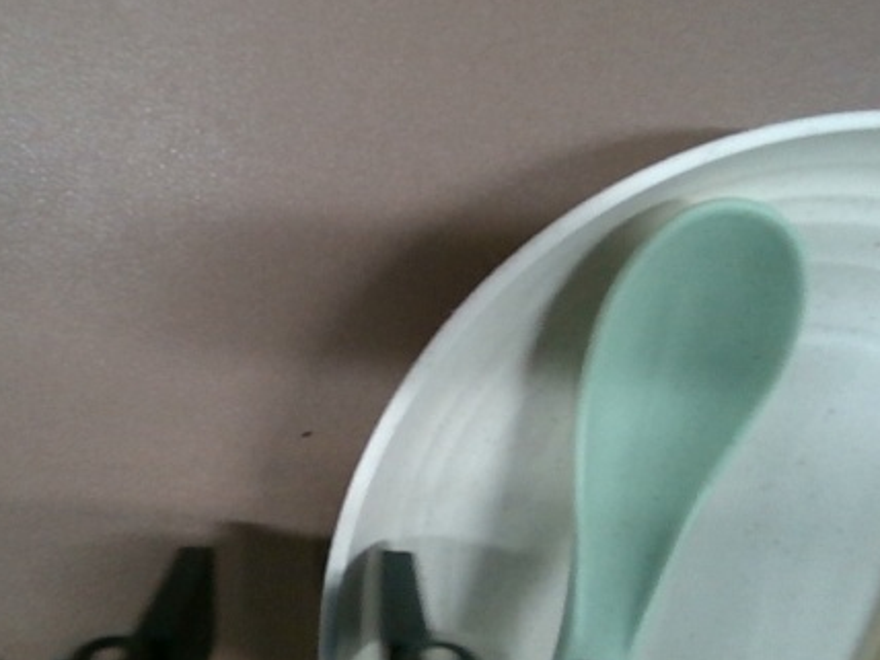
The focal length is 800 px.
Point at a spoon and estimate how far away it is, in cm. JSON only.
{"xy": [695, 327], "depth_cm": 15.1}
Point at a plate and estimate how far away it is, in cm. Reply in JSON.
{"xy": [796, 568], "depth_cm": 17.0}
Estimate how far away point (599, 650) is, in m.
0.155
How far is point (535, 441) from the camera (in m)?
0.163
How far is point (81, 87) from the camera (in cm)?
15.7
